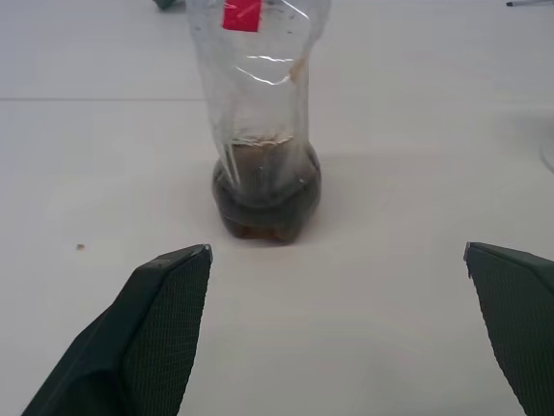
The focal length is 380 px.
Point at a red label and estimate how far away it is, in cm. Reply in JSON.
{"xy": [243, 3], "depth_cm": 13.1}
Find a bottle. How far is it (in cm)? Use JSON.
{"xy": [256, 37], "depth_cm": 13.8}
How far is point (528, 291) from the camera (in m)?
0.075
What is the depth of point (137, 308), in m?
0.065
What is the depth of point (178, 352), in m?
0.076
